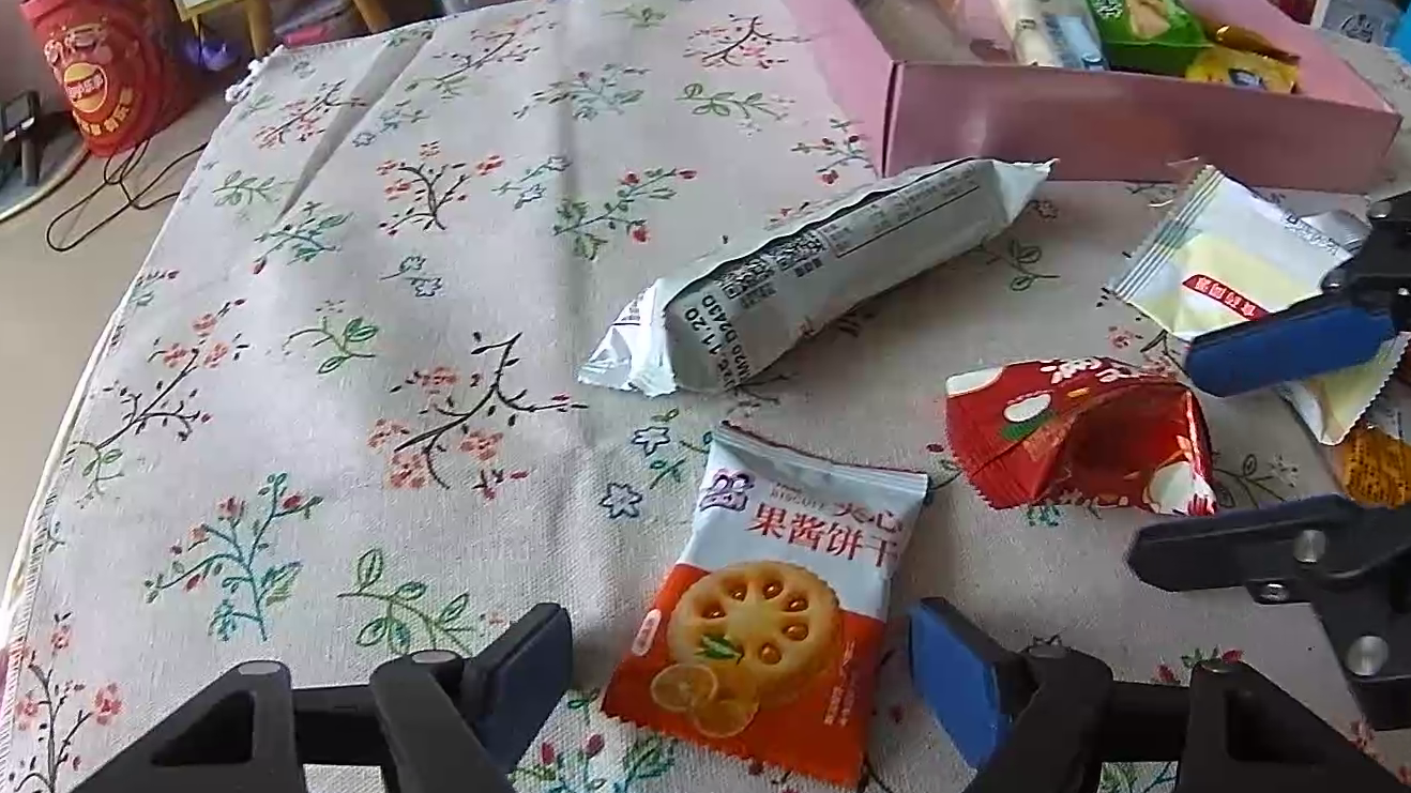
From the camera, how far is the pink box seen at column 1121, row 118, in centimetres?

23.5

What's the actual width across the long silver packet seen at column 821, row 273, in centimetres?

2.6

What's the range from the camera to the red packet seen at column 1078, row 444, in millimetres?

164

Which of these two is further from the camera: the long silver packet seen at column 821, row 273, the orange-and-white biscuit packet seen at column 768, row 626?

long silver packet

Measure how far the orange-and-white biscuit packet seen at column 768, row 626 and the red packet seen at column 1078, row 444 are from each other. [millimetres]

78

